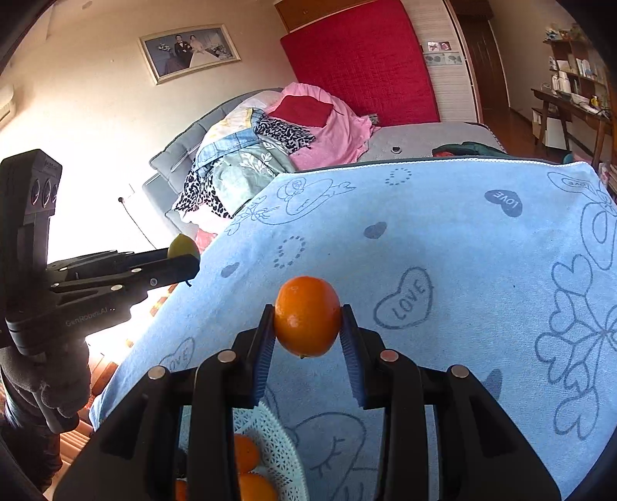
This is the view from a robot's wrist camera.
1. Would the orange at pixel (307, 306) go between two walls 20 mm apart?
No
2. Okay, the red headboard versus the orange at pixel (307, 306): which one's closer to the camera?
The orange
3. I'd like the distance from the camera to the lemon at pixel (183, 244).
Approx. 162 mm
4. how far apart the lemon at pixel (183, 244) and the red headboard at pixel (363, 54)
Approx. 3197 mm
